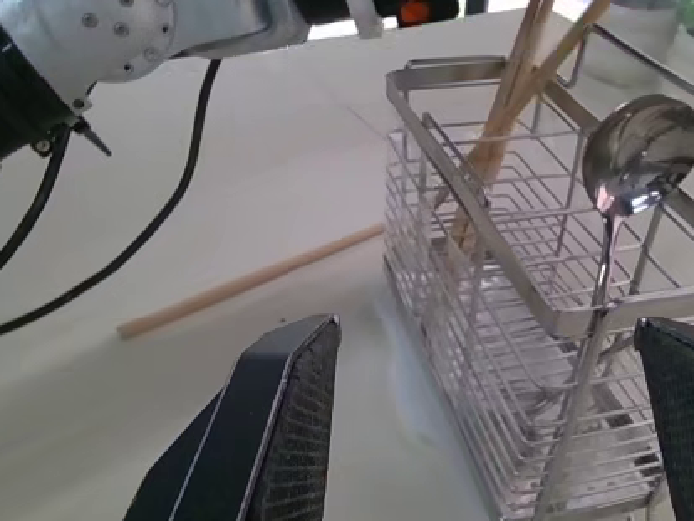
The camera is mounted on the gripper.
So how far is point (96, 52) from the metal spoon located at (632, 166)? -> 21.6cm.
